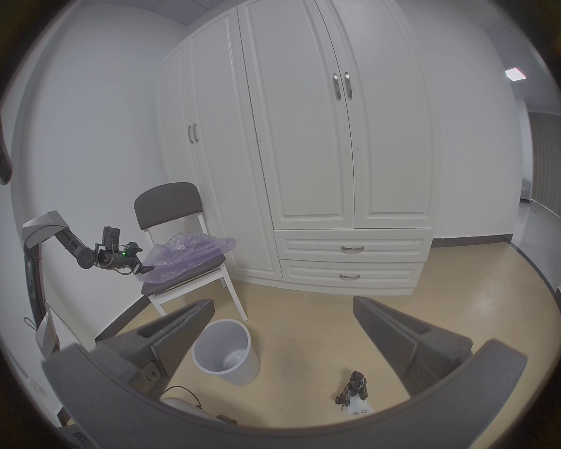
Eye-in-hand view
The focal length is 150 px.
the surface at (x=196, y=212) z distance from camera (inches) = 32.7
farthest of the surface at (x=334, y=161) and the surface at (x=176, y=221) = surface at (x=176, y=221)
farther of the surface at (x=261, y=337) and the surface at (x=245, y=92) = surface at (x=261, y=337)
